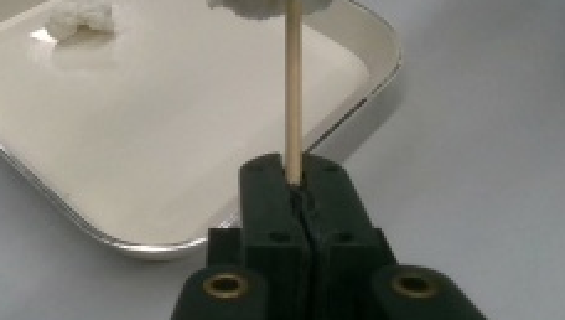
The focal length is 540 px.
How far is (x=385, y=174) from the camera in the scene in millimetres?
198

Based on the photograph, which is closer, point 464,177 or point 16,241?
point 16,241

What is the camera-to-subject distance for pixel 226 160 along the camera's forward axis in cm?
18.9

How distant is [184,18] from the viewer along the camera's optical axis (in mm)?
237

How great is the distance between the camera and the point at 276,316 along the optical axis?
7.7 cm

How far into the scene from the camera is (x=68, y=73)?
204mm

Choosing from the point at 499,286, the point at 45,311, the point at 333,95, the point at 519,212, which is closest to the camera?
the point at 45,311

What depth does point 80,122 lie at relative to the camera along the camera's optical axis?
0.622ft

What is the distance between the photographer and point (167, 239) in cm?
16.5

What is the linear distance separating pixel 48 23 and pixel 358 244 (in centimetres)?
17.7

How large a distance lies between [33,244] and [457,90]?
178mm

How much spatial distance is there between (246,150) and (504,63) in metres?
0.134

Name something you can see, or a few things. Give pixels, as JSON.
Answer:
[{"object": "thin wooden skewer", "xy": [293, 83]}, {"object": "tray", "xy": [18, 157]}]

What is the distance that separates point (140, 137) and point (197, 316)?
134 millimetres

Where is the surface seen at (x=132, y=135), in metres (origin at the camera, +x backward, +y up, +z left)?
(-0.190, 0.009, 0.054)

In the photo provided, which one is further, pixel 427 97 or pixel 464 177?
pixel 427 97

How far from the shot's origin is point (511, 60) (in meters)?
0.256

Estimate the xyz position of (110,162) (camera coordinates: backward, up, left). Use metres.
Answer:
(-0.180, -0.001, 0.059)
